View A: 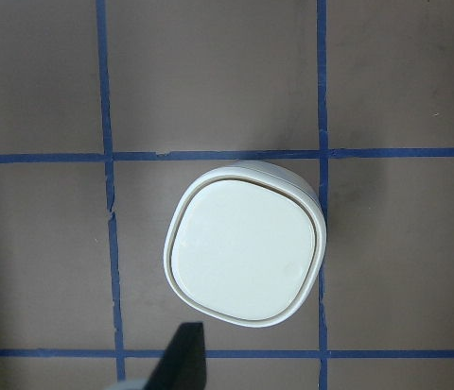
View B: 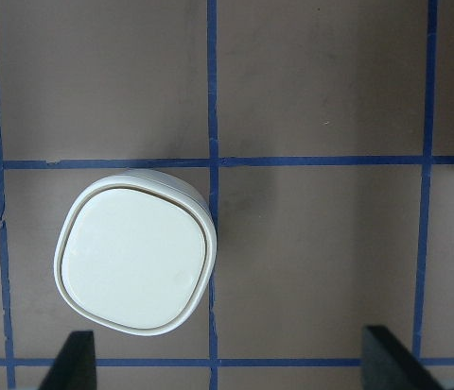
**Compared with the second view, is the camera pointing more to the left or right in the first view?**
Left

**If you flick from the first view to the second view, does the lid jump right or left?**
Left

